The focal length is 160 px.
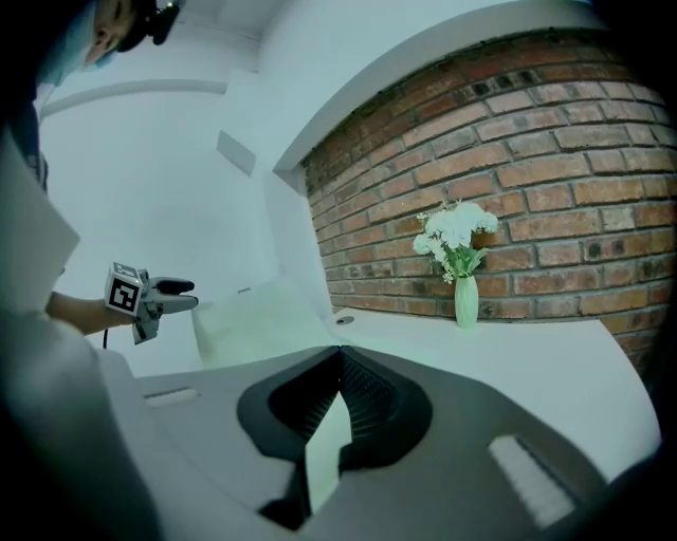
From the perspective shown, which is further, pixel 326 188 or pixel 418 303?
pixel 326 188

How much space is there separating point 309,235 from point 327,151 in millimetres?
363

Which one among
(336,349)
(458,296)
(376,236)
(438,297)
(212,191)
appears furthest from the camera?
(212,191)

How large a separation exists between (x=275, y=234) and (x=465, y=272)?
639 mm

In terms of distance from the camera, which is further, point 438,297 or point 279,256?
point 279,256

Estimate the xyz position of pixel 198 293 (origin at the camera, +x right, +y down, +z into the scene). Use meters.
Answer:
(-0.552, 0.095, 0.490)

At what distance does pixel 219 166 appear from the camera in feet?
1.832

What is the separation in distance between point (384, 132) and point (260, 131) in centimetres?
58.3

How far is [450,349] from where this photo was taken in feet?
0.893

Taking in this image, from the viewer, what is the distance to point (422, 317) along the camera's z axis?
430 mm

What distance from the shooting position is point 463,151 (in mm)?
263

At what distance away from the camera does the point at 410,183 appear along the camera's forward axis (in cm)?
37.7

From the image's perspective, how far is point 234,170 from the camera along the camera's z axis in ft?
1.984

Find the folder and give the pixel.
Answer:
[325, 450]

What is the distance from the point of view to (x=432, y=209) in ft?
1.172

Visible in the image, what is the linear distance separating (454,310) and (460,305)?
0.068 meters

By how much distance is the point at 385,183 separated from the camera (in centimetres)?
42.8

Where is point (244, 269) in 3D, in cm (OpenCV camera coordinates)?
(-40.7, 0.6, 61.2)
